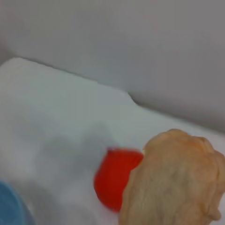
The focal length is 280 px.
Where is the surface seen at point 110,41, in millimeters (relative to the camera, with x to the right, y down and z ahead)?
(-5, -123, 488)

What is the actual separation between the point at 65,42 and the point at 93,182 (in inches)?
11.97

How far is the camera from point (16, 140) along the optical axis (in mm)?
531

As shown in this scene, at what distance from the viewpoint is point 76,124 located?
522mm

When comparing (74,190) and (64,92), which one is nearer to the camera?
(74,190)

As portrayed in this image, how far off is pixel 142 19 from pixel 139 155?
190 millimetres

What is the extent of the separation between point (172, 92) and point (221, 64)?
0.373 feet

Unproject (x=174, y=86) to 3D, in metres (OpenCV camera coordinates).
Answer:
(0.102, -0.043, 0.475)

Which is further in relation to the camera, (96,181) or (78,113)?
(78,113)

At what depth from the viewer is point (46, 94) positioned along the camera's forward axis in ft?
2.001

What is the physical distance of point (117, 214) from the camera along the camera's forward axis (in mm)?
382

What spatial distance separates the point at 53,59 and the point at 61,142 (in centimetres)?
22.6

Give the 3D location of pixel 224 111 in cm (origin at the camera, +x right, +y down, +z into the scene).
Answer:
(17.2, -0.2, 44.8)

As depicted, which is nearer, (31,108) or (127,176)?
(127,176)

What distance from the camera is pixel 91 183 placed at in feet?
1.396

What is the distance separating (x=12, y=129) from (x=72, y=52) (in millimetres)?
196

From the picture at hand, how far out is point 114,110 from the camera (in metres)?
0.523

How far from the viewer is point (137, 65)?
0.492 meters

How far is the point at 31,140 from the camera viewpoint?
20.52 inches

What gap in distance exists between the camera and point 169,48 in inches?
16.45

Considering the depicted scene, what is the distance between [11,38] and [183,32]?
0.440 m
